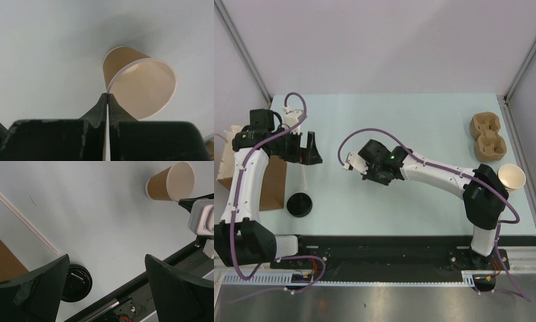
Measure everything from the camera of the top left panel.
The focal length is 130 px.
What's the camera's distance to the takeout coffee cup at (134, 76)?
22.4cm.

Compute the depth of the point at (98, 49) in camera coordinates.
21.5cm.

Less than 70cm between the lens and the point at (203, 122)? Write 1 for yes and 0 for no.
1

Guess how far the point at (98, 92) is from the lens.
24.9cm.

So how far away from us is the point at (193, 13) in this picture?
22.9cm.

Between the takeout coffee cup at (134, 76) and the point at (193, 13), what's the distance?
15.2cm.

